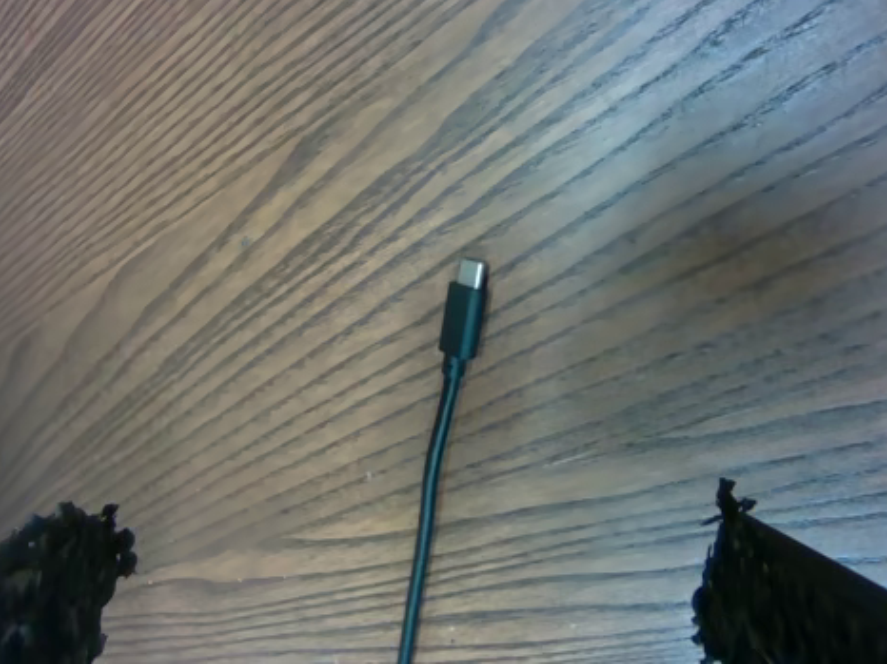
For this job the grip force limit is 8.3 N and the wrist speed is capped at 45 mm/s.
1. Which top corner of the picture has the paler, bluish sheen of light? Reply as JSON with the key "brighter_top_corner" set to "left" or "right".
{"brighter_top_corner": "right"}
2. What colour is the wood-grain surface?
Brown with darker grain lines
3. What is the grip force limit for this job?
8.3 N
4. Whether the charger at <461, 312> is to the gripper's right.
yes
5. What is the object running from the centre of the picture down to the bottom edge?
A cable with a USB-C style plug
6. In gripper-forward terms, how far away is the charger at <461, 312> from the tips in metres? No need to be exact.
I'd say 0.09 metres.
